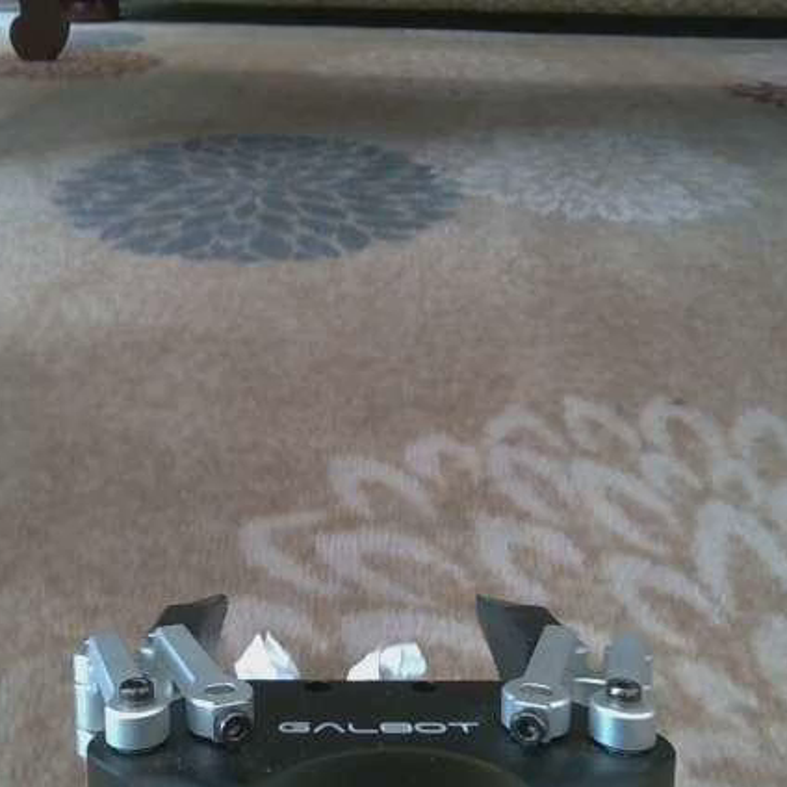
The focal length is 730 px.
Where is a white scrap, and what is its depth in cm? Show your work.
Pixel: (385, 661)
Edge pixels: (359, 661), (425, 661)
Size in pixels = 425 - 359 = 66 px
True size ≈ 2.2 cm
Distance = focal length · true size / size in pixels = 730 · 2.2 / 66 = 24.3 cm
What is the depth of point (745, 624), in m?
0.272
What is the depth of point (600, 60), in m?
1.303
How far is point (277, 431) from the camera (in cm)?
37.0
